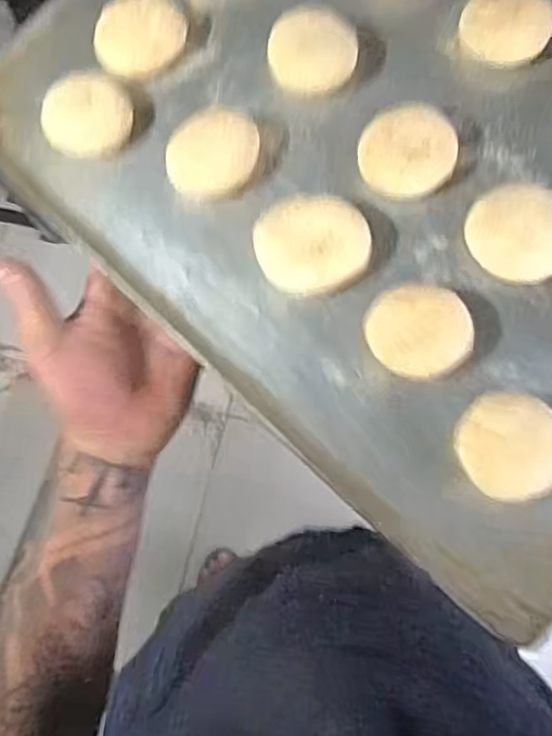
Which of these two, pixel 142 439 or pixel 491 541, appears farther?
pixel 142 439

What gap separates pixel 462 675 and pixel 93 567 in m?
0.215

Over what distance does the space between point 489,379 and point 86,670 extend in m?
0.285

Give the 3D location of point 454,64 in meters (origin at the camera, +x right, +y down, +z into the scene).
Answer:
(0.106, -0.180, 0.403)

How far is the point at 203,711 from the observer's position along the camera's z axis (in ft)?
1.332

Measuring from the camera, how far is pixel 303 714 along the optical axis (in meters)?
0.377

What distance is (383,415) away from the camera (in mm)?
366

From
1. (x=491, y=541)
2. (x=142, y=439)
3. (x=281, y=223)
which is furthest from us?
(x=142, y=439)

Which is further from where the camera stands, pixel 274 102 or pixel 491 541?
pixel 274 102

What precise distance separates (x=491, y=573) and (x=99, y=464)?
22.7 centimetres

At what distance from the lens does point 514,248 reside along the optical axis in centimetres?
37.5

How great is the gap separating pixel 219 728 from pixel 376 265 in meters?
0.263

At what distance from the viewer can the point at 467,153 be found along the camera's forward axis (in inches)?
15.47

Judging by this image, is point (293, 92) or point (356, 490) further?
point (293, 92)

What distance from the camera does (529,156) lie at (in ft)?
1.273

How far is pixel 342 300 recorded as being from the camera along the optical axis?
388 mm

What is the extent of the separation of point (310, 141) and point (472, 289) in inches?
5.10

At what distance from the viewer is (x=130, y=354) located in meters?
0.429

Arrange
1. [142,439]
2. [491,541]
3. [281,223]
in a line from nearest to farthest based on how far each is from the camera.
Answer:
[491,541] < [281,223] < [142,439]

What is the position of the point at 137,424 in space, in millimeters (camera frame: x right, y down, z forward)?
(-85, 34, 426)

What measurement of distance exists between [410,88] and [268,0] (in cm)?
11.3

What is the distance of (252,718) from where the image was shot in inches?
15.25

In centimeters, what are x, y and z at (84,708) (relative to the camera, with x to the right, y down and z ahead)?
(-11.1, 19.5, 41.8)
